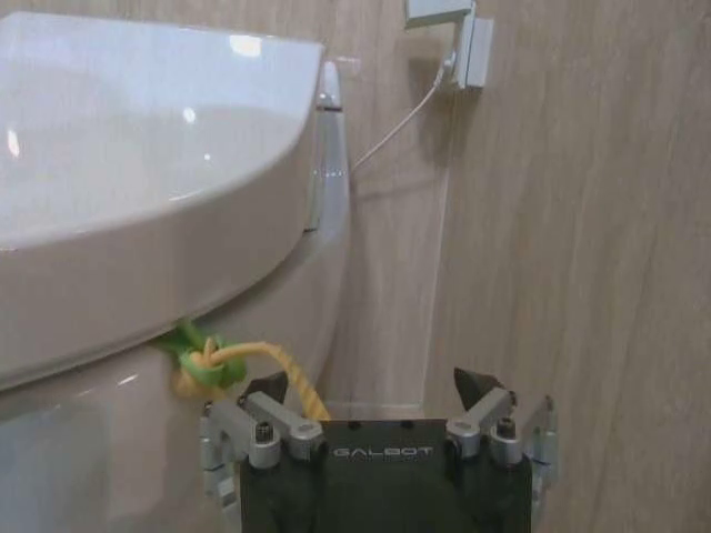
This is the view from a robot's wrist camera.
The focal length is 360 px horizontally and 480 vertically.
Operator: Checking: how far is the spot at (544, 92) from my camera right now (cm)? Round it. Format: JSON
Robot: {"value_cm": 49}
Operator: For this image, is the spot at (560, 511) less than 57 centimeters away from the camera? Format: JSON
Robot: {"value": true}
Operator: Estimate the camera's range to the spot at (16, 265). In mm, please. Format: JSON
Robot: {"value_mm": 148}
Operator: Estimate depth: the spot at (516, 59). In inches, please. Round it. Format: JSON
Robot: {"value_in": 22}
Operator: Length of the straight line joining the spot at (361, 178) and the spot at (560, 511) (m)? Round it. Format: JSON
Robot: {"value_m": 0.55}
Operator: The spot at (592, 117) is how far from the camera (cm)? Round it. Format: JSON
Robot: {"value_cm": 39}
